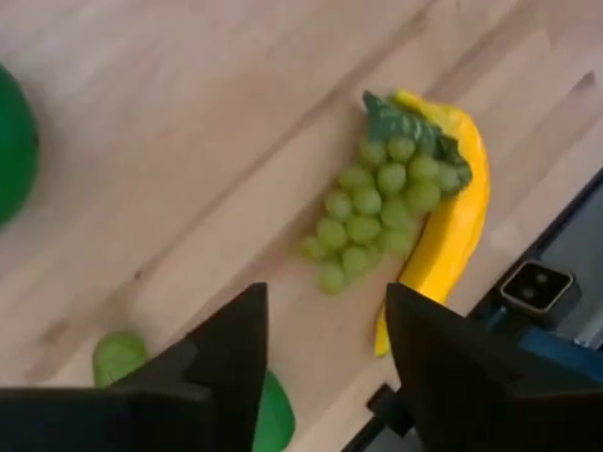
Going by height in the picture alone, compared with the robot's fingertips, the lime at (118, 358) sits lower.
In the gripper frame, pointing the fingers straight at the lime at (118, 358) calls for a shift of 10.4 cm left and 8.7 cm down.
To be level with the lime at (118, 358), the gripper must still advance 8.8 cm.
